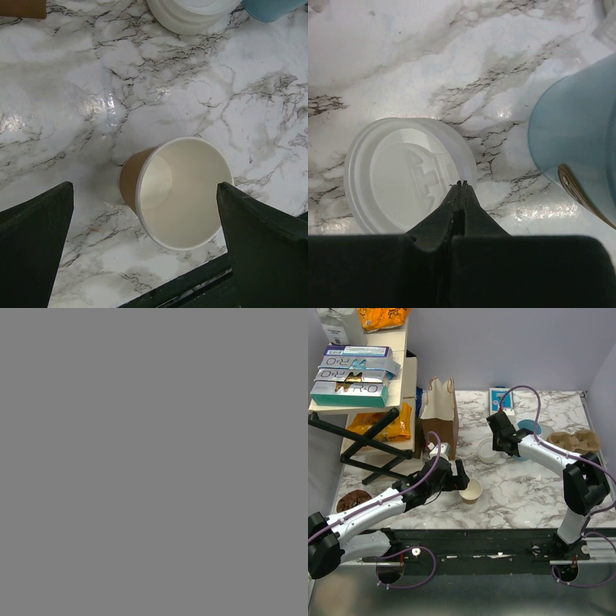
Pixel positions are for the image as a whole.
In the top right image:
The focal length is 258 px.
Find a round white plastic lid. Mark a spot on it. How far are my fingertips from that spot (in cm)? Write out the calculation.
Where the fingertips would meet: pixel (462, 192), depth ≈ 14.9 cm
Round white plastic lid: pixel (408, 173), depth ≈ 20.6 cm
Ahead = object depth - fingertip depth = 20.6 - 14.9 = 5.7 cm
Right of the fingertips ≈ -4.5 cm
Down from the fingertips ≈ -0.7 cm
Total distance = sqrt(ahead^2 + right^2 + down^2) = sqrt(5.7^2 + (-4.5)^2 + (-0.7)^2) = 7.3 cm
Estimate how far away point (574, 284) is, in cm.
3.0
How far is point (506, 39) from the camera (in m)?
0.219
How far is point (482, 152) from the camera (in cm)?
23.0
